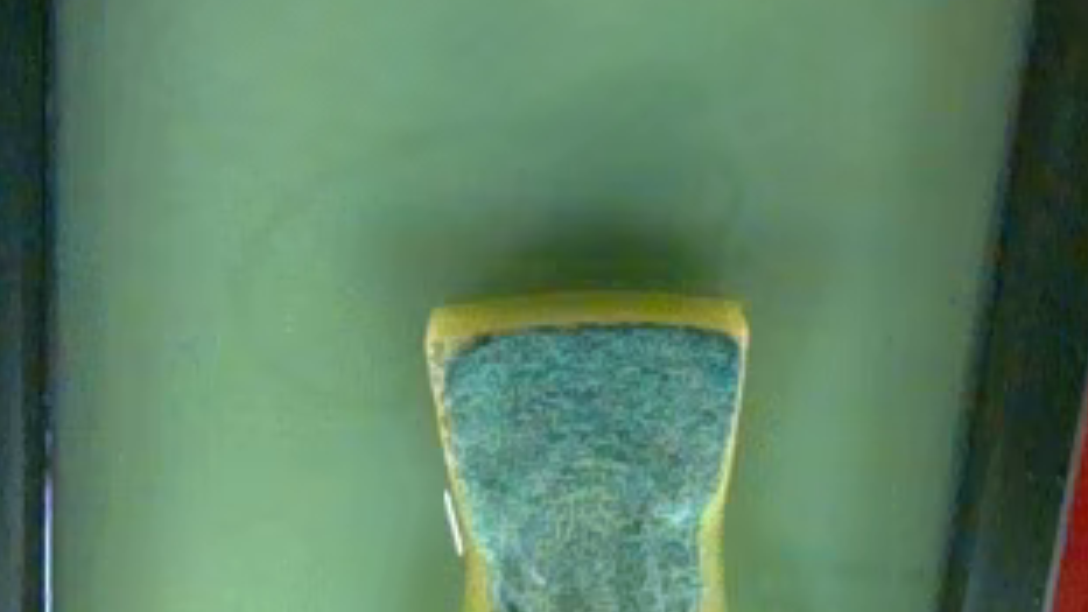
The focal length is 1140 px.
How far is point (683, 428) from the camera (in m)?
0.195
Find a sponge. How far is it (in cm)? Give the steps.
Location: (585, 379)
Opposite edges: (467, 559), (722, 559)
Size in pixels = 722 - 467 = 255 px
True size ~ 4.6 cm
Depth = focal length * true size / size in pixels = 1140 * 4.6 / 255 = 20.6 cm
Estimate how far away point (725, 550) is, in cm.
22.2
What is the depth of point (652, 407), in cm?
19.4
